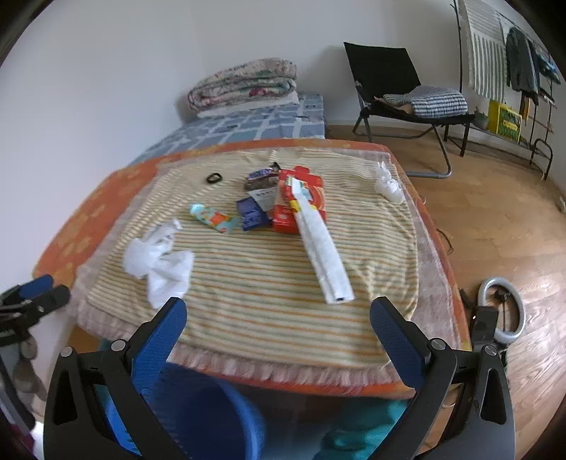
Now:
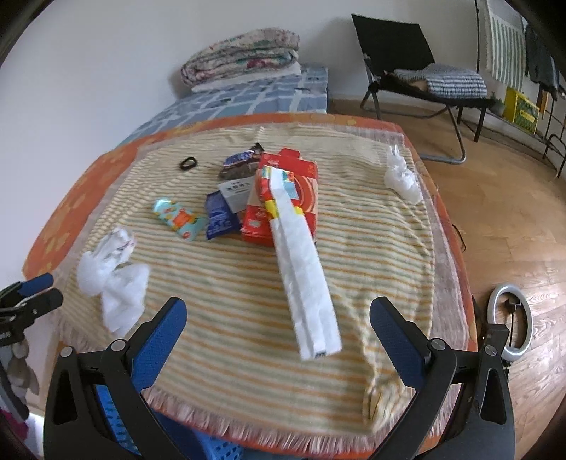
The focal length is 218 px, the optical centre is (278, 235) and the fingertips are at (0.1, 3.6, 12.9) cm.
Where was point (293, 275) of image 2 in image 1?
[314, 248]
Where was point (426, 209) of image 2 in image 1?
[408, 207]
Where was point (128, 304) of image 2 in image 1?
[177, 280]
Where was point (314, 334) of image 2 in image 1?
[334, 285]
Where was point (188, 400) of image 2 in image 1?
[236, 352]
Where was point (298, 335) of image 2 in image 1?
[323, 286]
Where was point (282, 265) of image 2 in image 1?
[306, 242]
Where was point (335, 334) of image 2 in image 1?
[349, 288]
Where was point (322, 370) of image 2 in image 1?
[343, 315]
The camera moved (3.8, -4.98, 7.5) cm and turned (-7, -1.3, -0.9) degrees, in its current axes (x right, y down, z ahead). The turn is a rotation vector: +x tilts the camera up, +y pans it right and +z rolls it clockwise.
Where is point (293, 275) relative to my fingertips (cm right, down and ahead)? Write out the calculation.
Same point in image 1: (314, 248)
Lens distortion: small
Corrected for the turn = (314, 248) rotated by (7, 1.3, 0.9) degrees = (319, 222)
Parallax in y = 222 - 275 = -53 px
Pixels from centre = 222 - 235 = -13 px
Depth = (focal length * move down - pixels from centre * move ahead) / parallax = (218 * (-4.98) - (-13) * 7.5) / (-53) = (-1085.64 - (-97.5)) / (-53) = -988.14 / (-53) = 18.6 cm
Right of the camera = (x - centre x) * depth / focal length = (293 - 278) * 18.6 / 218 = 1.3 cm
Down from the camera = (y - centre y) * depth / focal length = (275 - 235) * 18.6 / 218 = 3.4 cm
Offset = (right, down, depth) - fingertips = (1.3, 3.4, 18.6) - (0.1, 3.6, 12.9) = (1.2, -0.2, 5.7) cm
If I closed now, would that point be between the fingertips? no
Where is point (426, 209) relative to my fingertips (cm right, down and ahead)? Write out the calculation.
Same point in image 1: (408, 207)
Lens distortion: large, but it mostly cancels out here
Corrected for the turn = (408, 207) rotated by (7, 1.3, 0.9) degrees = (419, 181)
Parallax in y = 181 - 209 = -28 px
Pixels from centre = 181 - 235 = -54 px
Depth = (focal length * move down - pixels from centre * move ahead) / parallax = (218 * (-4.98) - (-54) * 7.5) / (-28) = (-1085.64 - (-405)) / (-28) = -680.64 / (-28) = 24.3 cm
Right of the camera: about 19.8 cm
Down from the camera: about -3.5 cm
Offset = (right, down, depth) - fingertips = (19.8, -3.5, 24.3) - (0.1, 3.6, 12.9) = (19.7, -7.1, 11.4) cm
If I closed now, would that point be between the fingertips? no
